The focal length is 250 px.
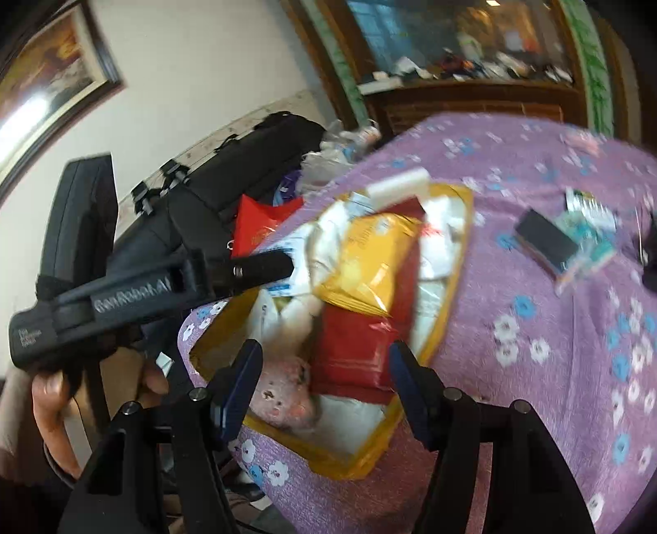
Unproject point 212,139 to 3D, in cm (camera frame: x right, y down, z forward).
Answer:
(-61.8, -69.2, 113.7)

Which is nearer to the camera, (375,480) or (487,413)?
(487,413)

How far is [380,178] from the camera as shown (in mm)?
405

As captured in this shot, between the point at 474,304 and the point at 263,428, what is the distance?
7.16 inches

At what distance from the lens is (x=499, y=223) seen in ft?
0.780

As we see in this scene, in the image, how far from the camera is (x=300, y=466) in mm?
131

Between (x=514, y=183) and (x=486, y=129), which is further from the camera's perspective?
(x=486, y=129)

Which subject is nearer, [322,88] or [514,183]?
[514,183]

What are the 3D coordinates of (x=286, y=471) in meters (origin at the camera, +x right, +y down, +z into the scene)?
(-0.029, 0.140, 0.131)

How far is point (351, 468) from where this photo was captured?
0.292 ft

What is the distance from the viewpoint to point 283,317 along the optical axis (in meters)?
0.189

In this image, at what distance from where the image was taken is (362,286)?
0.155m

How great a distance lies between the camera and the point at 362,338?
153 mm

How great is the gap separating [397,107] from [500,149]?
39.81 inches

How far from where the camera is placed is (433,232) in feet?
0.619

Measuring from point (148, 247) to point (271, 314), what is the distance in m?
0.963

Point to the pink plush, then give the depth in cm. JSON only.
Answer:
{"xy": [286, 394], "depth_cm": 14.6}

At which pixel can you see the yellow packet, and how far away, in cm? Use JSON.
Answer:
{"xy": [369, 262], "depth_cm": 15.8}

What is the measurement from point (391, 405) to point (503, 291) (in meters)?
0.147
